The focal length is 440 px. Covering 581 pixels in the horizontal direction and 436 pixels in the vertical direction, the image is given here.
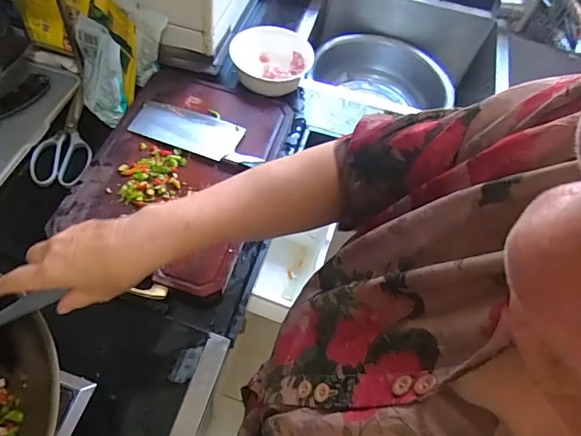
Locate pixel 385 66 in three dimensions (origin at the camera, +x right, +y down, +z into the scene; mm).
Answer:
(234, -379, 1158)

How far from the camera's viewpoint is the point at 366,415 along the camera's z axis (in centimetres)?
25.5

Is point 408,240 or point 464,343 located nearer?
point 464,343

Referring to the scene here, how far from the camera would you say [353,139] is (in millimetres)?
399

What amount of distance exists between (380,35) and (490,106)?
89.7cm

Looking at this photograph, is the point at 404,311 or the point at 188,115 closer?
the point at 404,311

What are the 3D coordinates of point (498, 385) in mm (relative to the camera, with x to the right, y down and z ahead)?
(98, 80, 219)

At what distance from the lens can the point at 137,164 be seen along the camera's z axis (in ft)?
2.189

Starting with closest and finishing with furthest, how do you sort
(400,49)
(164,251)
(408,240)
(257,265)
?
(408,240), (164,251), (257,265), (400,49)

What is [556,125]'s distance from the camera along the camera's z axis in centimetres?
25.3

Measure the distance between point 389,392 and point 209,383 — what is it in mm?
360

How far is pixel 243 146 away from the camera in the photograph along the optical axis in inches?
27.89

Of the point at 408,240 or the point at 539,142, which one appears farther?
the point at 408,240

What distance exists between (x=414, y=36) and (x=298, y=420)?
1060 millimetres

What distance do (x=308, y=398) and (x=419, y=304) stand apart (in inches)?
3.96

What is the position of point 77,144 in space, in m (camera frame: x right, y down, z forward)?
(-0.353, -0.122, 0.698)

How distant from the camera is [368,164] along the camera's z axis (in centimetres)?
38.1

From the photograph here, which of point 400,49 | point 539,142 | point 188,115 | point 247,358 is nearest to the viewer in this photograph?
point 539,142

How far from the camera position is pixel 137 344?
26.23 inches

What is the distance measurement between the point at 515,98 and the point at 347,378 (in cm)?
21.2

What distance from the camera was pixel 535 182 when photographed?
0.801 feet

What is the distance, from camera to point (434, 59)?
3.732ft

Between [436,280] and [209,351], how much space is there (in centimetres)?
38.2
